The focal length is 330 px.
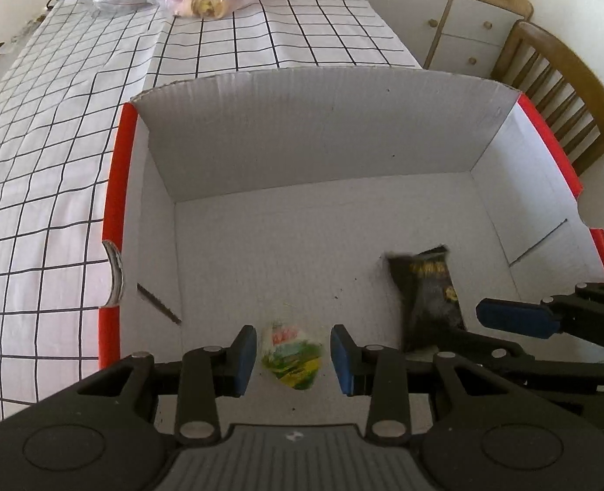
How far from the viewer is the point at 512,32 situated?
2.059ft

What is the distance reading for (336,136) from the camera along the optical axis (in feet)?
0.71

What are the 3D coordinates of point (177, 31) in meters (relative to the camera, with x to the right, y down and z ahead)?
(-0.176, -0.309, 0.371)

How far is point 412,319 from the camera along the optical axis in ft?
0.64

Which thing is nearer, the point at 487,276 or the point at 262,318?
the point at 262,318

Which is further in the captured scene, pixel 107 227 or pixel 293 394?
pixel 293 394

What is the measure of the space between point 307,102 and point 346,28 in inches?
12.28

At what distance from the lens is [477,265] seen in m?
0.24

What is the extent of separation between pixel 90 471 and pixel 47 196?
301mm

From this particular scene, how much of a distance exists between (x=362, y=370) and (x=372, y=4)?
0.77 metres

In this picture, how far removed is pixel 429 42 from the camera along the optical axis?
0.69 meters

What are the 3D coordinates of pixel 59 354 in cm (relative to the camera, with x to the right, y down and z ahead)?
(-18.0, 8.0, 18.4)

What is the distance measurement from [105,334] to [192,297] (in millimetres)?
114

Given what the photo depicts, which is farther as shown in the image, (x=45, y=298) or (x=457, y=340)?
(x=45, y=298)

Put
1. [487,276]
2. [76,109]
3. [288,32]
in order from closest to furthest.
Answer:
[487,276], [76,109], [288,32]

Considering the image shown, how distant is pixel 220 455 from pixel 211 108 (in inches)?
6.97

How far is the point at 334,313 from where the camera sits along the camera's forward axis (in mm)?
218

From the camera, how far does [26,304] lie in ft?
0.65

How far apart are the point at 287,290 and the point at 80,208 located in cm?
19.5

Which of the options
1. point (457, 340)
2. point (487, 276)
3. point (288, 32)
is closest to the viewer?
point (457, 340)

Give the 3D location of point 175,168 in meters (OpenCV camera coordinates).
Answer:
(-0.087, -0.054, 0.210)

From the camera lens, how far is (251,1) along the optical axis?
1.242 feet

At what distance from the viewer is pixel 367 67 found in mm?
172
